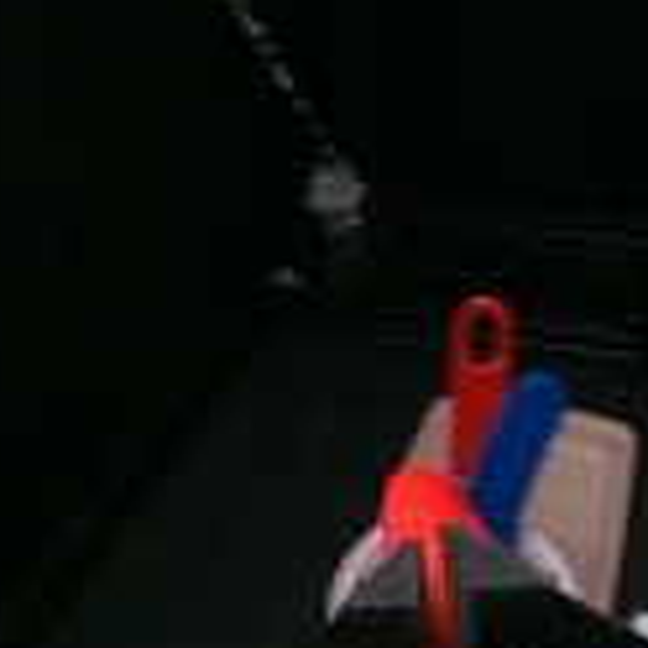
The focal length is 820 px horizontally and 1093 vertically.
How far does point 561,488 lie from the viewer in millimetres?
524

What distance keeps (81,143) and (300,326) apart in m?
0.24

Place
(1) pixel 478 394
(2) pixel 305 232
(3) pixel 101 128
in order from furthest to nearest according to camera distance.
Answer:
(2) pixel 305 232, (3) pixel 101 128, (1) pixel 478 394

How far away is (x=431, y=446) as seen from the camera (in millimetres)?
582

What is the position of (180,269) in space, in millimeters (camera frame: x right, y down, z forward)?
(-111, -31, 664)

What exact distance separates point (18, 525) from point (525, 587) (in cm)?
47.6

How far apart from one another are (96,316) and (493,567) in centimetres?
50.2

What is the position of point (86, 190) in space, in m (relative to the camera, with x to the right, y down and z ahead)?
(-0.156, -0.065, 0.573)

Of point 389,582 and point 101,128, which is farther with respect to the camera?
point 101,128

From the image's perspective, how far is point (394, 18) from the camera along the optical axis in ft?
2.68

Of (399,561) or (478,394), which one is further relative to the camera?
(478,394)

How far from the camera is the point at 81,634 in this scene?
519 mm

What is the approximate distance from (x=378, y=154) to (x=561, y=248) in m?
0.21

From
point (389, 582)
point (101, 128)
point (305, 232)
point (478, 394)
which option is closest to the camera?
point (389, 582)

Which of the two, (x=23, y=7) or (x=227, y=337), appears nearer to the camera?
(x=23, y=7)

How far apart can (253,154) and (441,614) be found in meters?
0.64

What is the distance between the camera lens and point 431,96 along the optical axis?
82.9 cm

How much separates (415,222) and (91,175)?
36.9 centimetres

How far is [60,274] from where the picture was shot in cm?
55.5

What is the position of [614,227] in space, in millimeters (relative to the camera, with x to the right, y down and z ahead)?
(284, -72, 784)

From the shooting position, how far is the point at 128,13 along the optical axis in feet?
1.96

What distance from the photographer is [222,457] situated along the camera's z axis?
2.057 feet

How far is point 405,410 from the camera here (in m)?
0.63
